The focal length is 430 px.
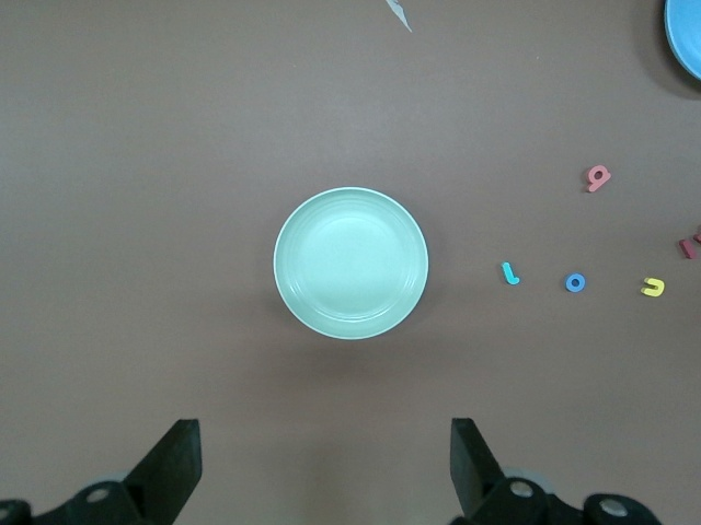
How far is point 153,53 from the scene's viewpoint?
1.730ft

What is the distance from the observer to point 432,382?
0.59 metres

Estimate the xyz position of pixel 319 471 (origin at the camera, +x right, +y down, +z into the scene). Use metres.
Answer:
(-0.051, 0.300, 0.619)

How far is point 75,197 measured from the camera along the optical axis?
1.832ft

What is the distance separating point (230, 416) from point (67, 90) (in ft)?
1.59

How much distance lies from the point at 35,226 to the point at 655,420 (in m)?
0.90

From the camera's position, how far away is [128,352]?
593mm

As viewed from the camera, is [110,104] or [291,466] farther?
[291,466]

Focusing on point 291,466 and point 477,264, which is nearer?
point 477,264

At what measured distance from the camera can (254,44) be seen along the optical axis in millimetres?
524

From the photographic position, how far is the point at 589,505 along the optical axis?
97 mm

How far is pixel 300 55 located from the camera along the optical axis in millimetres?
526

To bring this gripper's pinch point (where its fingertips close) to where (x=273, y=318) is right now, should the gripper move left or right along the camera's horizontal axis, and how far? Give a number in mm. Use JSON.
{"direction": "left", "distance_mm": 100}

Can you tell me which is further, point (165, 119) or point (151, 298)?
point (151, 298)

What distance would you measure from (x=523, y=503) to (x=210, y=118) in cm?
55.2

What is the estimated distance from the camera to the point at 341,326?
56.5 cm

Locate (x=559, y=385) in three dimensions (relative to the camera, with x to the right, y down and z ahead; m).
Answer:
(0.288, 0.166, 0.592)

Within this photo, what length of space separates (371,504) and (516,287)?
383 millimetres

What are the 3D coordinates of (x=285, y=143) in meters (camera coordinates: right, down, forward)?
(-0.088, -0.159, 0.544)

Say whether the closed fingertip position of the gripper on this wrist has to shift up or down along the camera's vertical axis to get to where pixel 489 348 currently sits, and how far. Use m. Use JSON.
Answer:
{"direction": "down", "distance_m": 0.050}

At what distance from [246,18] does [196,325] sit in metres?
0.40

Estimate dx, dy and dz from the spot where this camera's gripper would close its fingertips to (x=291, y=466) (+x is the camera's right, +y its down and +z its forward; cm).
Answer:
(-8.0, 23.0, 45.4)

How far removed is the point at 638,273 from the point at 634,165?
0.14 meters

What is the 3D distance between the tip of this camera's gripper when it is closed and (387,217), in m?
0.41

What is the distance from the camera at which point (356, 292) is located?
569 mm
